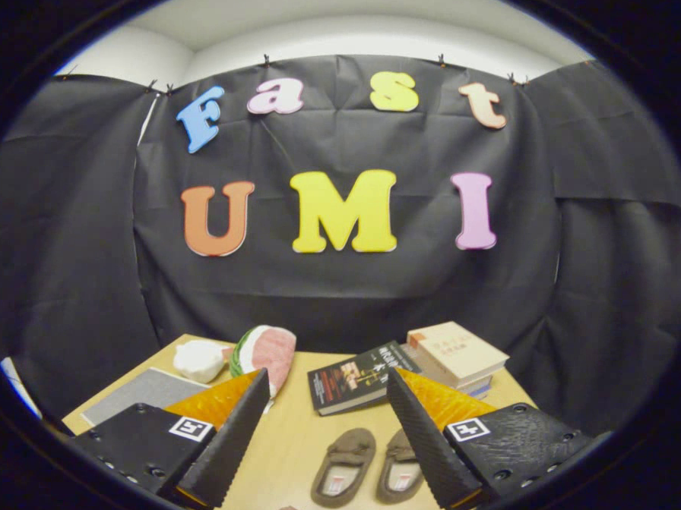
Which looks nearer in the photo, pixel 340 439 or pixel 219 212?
pixel 340 439

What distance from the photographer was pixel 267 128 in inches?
31.38

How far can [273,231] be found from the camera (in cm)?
83.7

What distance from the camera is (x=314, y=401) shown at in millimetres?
455

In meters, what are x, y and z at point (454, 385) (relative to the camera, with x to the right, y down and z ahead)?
(0.242, 0.315, 0.404)

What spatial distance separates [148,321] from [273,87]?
4.441 feet

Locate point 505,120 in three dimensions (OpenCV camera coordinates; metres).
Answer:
(0.724, -0.685, 0.712)

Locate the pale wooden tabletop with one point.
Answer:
(293, 447)

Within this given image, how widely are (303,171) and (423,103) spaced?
58.9cm

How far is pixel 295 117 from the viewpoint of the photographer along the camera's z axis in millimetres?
783

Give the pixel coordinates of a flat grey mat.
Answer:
(137, 394)

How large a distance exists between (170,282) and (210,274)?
23.2 centimetres

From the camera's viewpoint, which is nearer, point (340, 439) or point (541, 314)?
point (340, 439)

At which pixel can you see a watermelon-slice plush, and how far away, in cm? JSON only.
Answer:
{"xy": [267, 351], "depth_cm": 55.3}

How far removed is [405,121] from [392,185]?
1.012 feet

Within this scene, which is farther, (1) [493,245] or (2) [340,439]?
(1) [493,245]

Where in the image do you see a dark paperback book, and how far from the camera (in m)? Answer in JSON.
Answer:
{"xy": [355, 378], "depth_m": 0.506}

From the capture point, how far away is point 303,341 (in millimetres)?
865

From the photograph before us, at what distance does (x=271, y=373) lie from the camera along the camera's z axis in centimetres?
50.0

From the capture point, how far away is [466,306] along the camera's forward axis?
2.672 ft

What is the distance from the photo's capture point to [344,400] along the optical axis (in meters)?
0.438
